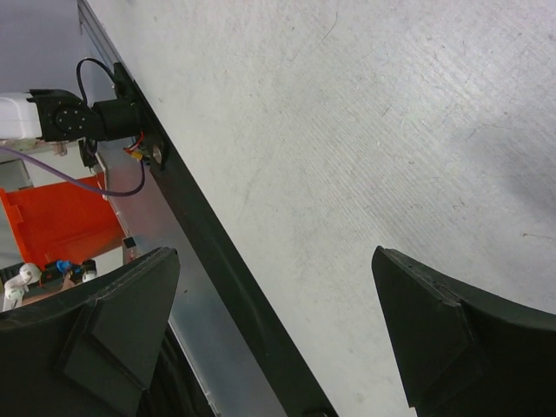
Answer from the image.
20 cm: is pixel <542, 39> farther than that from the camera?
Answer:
no
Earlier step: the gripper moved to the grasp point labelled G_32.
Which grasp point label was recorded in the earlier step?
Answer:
G_32
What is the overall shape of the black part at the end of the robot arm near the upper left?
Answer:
Roughly cylindrical
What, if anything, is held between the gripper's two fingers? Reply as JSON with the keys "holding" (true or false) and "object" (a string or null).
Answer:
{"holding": false, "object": null}
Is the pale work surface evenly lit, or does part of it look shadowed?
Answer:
Part of it looks shadowed, with a soft darker patch toward the right side.
